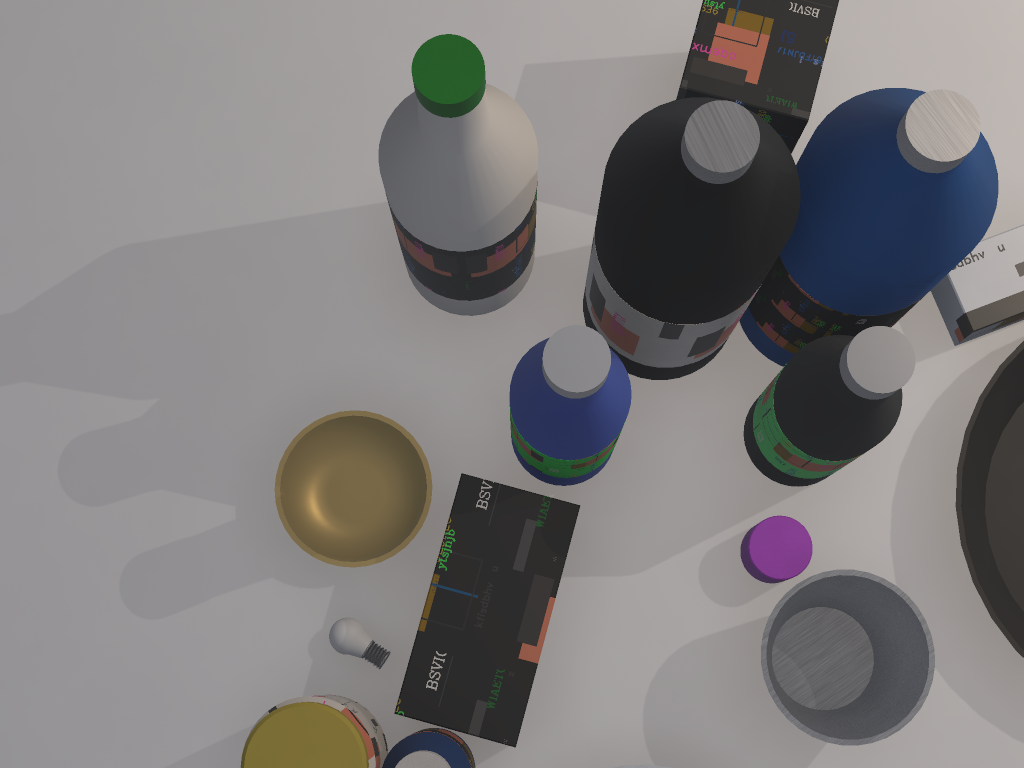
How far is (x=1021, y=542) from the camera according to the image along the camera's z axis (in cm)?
95.3

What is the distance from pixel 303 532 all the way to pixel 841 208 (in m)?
0.369

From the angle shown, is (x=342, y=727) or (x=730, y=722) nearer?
(x=342, y=727)

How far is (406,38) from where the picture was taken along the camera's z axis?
1.010 metres

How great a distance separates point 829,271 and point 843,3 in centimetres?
30.2

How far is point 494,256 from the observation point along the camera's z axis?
2.813ft

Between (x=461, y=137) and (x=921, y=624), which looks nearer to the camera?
(x=461, y=137)

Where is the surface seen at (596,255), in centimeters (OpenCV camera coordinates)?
(4.1, -6.3, 82.9)

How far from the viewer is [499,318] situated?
980mm

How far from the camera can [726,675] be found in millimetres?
945

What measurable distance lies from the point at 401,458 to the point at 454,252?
165mm

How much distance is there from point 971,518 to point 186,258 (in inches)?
18.46

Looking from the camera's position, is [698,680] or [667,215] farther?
[698,680]

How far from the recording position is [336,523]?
3.137 ft

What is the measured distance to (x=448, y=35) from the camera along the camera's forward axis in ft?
2.273

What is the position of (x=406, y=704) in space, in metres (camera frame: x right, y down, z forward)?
(-0.054, 0.164, 0.869)

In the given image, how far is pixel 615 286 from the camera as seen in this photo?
81.5 cm
